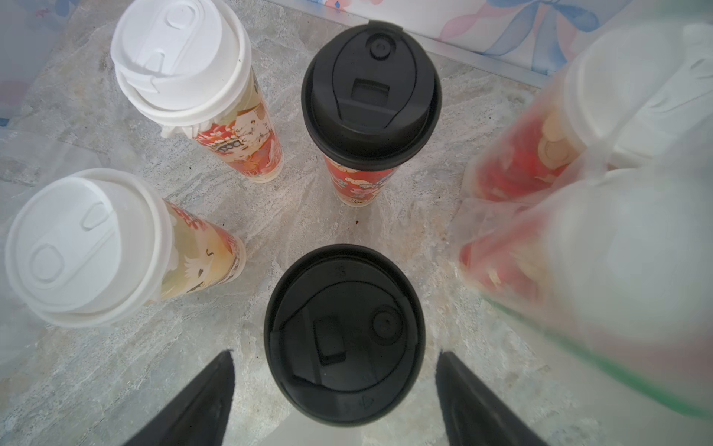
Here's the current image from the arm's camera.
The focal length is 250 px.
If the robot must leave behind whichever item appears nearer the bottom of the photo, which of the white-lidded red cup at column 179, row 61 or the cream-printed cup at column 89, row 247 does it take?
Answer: the white-lidded red cup
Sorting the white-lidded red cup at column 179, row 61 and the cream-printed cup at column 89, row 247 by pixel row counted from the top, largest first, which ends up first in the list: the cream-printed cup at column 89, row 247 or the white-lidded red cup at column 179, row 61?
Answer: the cream-printed cup
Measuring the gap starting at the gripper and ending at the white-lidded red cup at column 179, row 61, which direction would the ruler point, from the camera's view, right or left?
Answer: left
